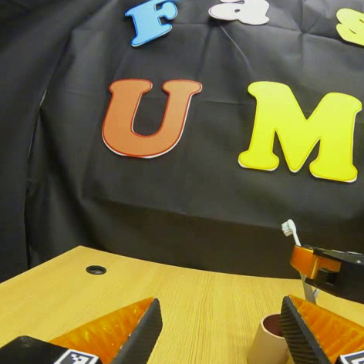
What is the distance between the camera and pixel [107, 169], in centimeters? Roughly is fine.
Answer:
about 70 cm
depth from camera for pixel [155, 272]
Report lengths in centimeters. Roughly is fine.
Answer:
about 59 cm
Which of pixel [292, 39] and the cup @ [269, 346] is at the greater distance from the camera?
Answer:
pixel [292, 39]
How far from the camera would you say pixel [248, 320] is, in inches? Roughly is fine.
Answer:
about 15 in
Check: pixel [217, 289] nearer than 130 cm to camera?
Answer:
yes
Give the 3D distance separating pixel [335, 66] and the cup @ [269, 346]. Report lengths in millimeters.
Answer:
about 849 mm
